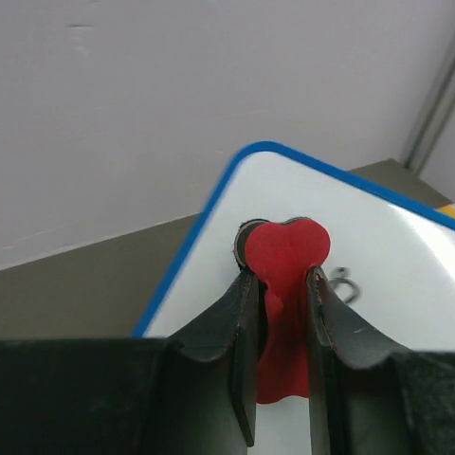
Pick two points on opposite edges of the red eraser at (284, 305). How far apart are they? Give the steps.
True size: about 5.8 cm
Opposite edges: (281, 223), (289, 395)
Apparent size = sqrt((289 - 281)^2 + (395 - 223)^2) = 172 px
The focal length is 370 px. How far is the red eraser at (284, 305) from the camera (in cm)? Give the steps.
Distance from the camera = focal length * true size / apparent size = 370 * 5.8 / 172 = 12.5 cm
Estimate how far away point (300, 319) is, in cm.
12.7
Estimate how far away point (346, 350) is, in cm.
7.3
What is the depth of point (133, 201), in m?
0.325
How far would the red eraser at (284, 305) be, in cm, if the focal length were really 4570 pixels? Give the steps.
Distance from the camera = focal length * true size / apparent size = 4570 * 5.8 / 172 = 154.1 cm
